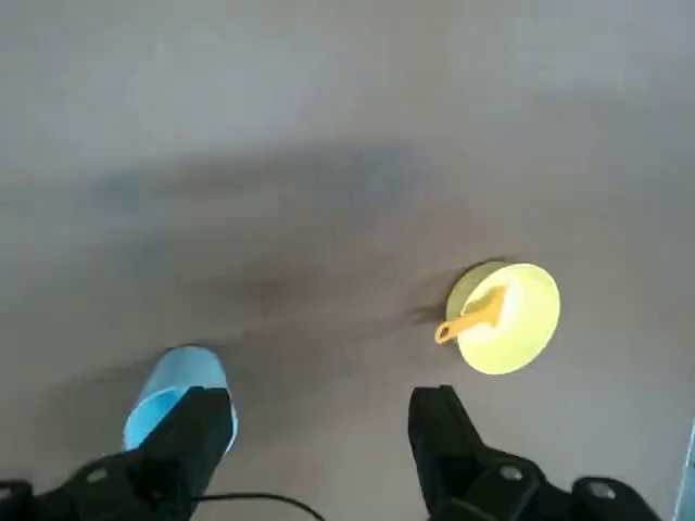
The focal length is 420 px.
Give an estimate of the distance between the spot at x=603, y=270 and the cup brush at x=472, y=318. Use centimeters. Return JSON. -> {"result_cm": 20.5}
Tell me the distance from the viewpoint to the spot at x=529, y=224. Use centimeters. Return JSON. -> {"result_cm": 44.2}
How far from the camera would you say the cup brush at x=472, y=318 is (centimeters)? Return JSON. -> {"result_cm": 40.8}
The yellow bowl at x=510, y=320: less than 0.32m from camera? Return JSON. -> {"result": false}
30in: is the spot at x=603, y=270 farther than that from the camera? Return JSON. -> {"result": false}
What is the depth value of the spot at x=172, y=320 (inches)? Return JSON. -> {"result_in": 14.1}
